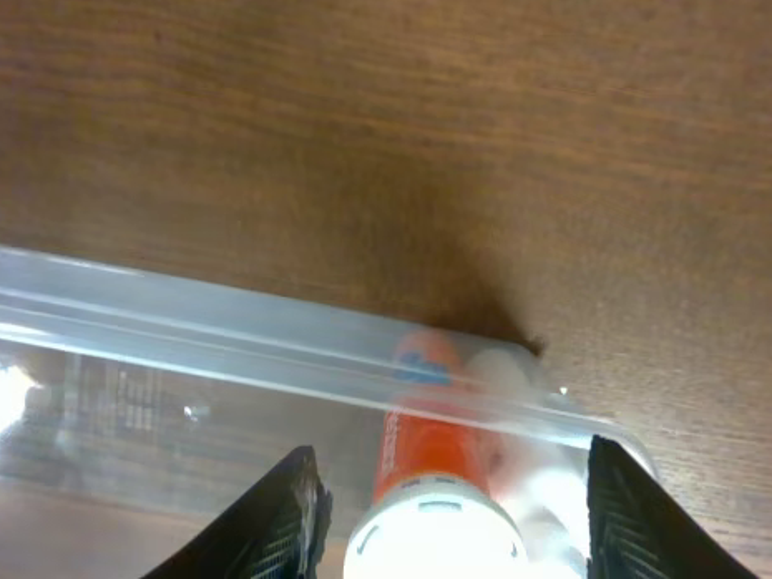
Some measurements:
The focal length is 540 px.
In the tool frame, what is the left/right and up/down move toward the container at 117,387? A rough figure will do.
It's 0.14 m left and 0.07 m down in the gripper's frame.
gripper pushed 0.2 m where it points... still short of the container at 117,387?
No
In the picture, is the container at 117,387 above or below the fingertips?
In the picture, the container at 117,387 is above the fingertips.
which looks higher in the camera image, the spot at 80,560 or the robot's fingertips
The robot's fingertips are higher in the camera image.
